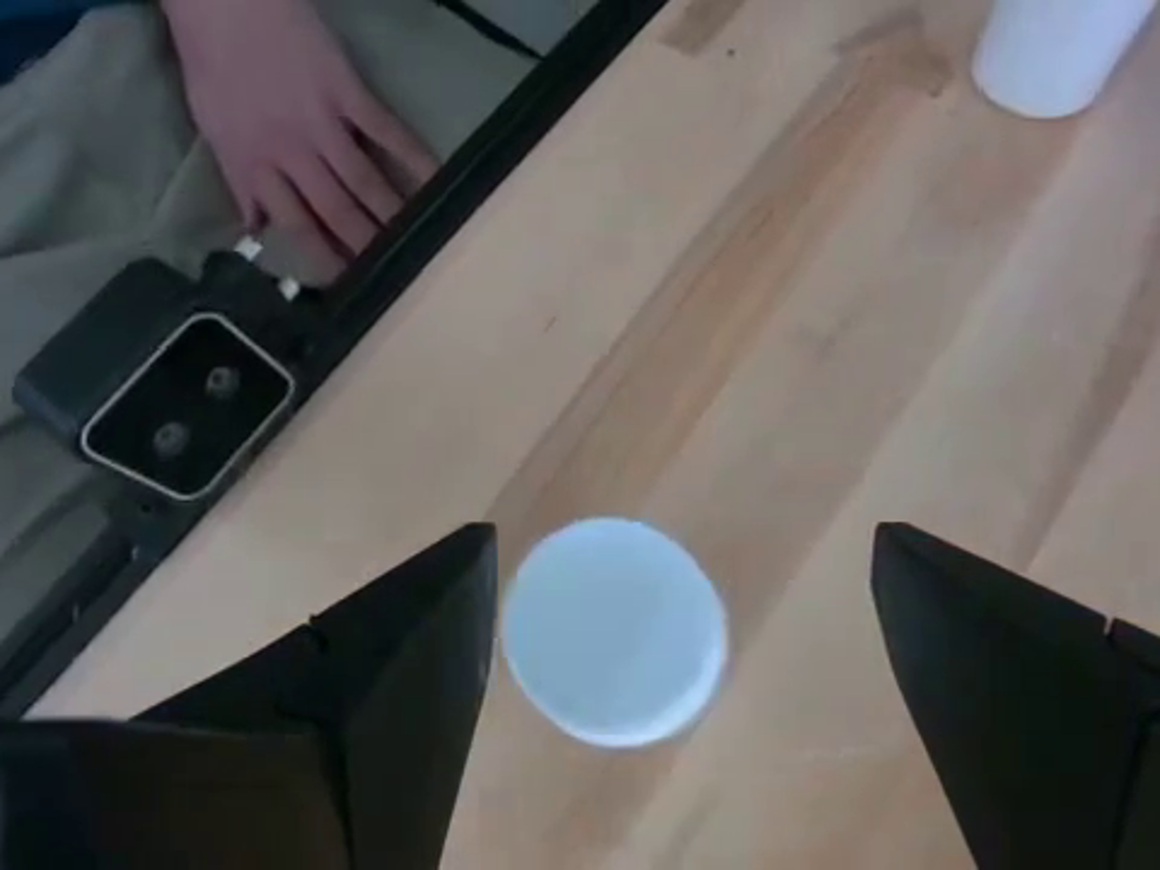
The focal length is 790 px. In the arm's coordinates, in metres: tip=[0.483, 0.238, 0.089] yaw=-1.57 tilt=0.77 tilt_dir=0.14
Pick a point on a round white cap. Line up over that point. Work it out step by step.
Round white cap: at (612, 629)
Spot straight below the gripper: (712, 613)
Error right in the picture ≈ -0.018 m
Error up in the picture ≈ -0.002 m
Picture right, in the arm's axes = (cos(yaw), sin(yaw)) = (cos(-1.57), sin(-1.57)) = (0.001, -1.000)
Picture up, in the arm's axes = (-sin(yaw), cos(yaw)) = (1.000, 0.001)
Move = error right · picture right + error up · picture up = -0.018 · (0.001, -1.000) + (-0.002) · (1.000, 0.001) = (-0.002, 0.018) m
Goal = tip + move = (0.483, 0.238) + (-0.002, 0.018) = (0.481, 0.256) m
Length of the move = √((-0.002)² + 0.018²) = 0.018 m
Lined up before the move (within 0.02 m)? 0.018 < 0.02, so yes
